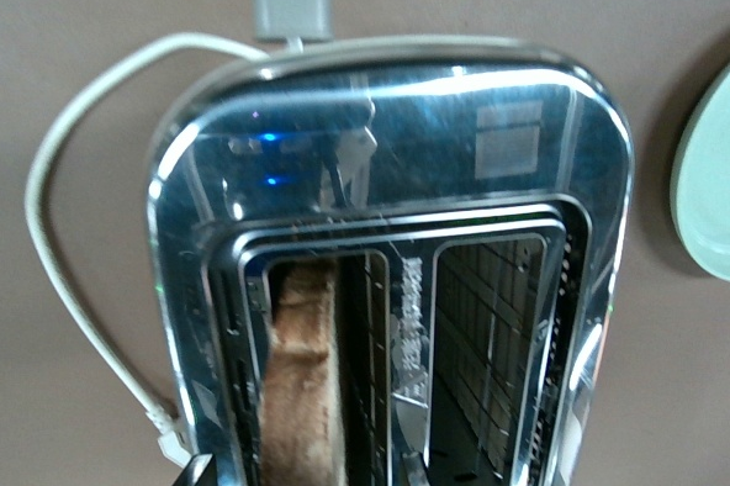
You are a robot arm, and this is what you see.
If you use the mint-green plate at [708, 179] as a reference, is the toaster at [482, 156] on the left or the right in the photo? Left
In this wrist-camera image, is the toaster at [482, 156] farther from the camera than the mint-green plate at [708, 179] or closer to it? Closer
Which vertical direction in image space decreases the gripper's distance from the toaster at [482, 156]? Up
